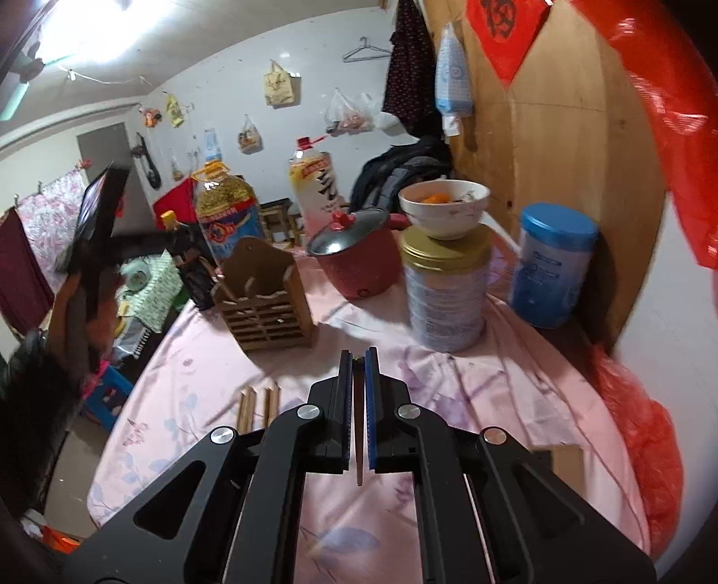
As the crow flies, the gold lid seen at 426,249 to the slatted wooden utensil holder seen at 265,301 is 0.258 m.
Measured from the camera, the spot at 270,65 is 1.822 m away.
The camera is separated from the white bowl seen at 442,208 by 0.296 m.
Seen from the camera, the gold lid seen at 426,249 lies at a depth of 0.342 m.
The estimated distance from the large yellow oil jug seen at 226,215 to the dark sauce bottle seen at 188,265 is 0.154 m.
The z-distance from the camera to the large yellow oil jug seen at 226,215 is 0.592 m.
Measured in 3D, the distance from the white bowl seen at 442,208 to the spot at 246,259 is 0.327 m.
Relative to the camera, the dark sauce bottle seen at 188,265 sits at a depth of 0.579 m.
